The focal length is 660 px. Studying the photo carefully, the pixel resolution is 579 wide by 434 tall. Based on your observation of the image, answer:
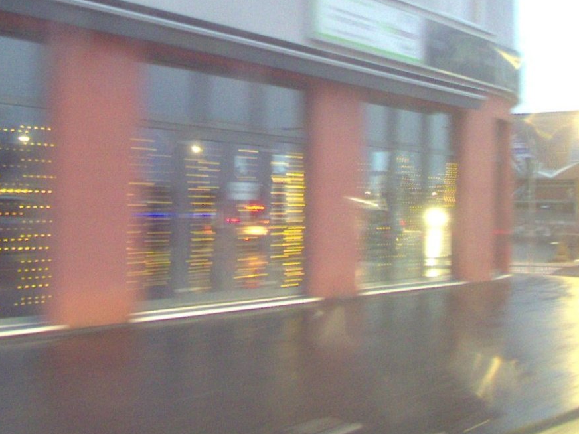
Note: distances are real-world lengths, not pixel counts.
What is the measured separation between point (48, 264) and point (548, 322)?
5.60 m

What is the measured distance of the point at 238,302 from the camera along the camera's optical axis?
8.21 m

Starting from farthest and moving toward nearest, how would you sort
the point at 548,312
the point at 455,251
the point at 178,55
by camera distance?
the point at 455,251 > the point at 548,312 > the point at 178,55

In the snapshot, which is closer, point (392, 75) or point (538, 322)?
point (538, 322)

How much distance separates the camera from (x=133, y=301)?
6.85 metres

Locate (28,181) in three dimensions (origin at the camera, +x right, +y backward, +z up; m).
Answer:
(-2.59, -6.24, 0.34)

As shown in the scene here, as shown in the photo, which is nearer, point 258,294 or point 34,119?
point 34,119

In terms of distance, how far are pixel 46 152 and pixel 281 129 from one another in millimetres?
3487

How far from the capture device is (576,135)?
57606 mm

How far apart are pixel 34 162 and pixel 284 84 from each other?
4840 mm

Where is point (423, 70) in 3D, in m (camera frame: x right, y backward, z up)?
(1.97, -10.55, 2.14)

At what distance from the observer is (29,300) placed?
6138mm

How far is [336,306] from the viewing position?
30.6 feet

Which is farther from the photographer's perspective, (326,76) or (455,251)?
(455,251)

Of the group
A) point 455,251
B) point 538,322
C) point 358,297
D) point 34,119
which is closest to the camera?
point 34,119

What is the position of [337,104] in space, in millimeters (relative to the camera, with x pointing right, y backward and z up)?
(631, -9399, 1497)

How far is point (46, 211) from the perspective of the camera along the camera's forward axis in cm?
621

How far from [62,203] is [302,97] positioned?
4166 millimetres

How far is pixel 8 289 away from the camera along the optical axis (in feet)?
20.9

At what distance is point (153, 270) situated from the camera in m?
7.81

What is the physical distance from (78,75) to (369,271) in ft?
23.2

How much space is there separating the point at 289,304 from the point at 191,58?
125 inches

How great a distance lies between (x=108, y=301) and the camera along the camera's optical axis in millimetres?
6599
